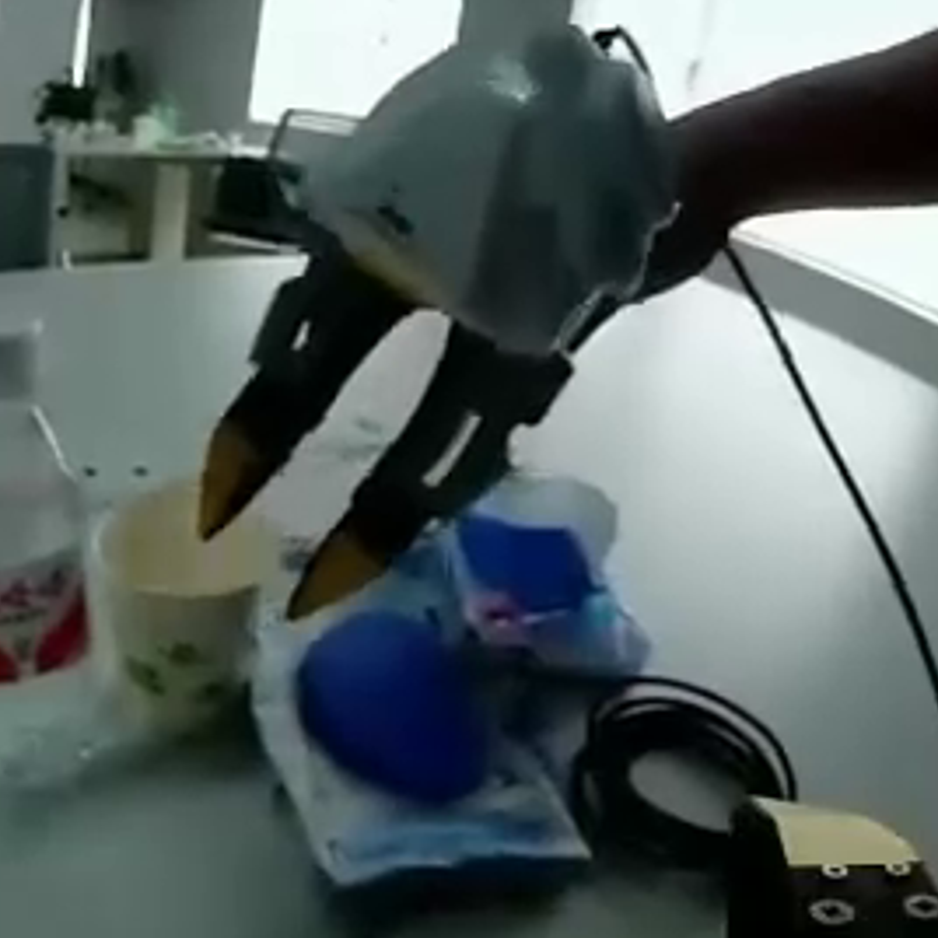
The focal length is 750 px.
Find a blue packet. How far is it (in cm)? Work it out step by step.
Location: (446, 680)
Edge pixels: (300, 673), (489, 736)
Span in the image = sqrt((489 - 300)^2 + (736 - 673)^2) = 199 px
Real span ≈ 8.8 cm
Depth = focal length * real span / span in the image = 750 * 8.8 / 199 = 33.2 cm
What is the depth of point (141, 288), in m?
0.88
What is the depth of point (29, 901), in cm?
21.5
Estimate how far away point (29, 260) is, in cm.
97.8
